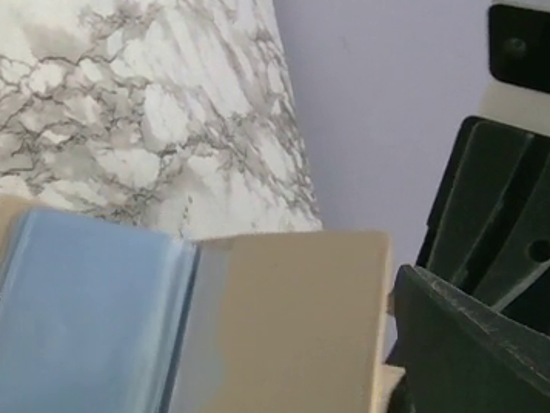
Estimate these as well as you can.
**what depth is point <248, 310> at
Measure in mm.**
It's roughly 214 millimeters from the lens.

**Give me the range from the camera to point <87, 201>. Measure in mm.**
Roughly 346 millimeters.

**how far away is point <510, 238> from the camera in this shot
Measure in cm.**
It's roughly 24.9 centimeters from the lens.

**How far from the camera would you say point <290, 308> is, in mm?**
Somewhere near 209 millimeters.

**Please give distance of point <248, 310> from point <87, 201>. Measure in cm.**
About 16.4 centimeters.

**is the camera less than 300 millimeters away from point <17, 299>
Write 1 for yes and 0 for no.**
1

